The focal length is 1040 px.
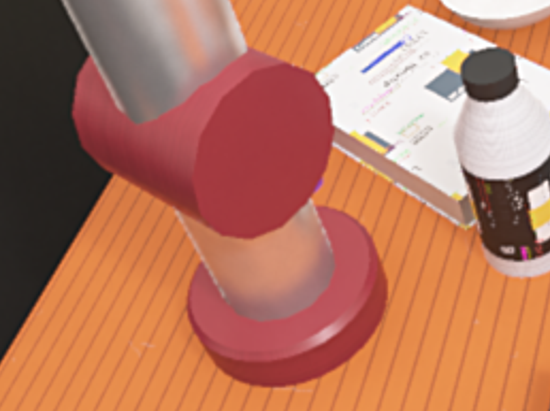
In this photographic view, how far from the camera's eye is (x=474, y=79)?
0.53 metres

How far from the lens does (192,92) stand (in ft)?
1.61

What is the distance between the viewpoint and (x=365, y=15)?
84.6 centimetres

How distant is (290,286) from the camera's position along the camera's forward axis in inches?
23.18

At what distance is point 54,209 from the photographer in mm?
1148

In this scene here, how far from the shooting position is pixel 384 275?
632 millimetres
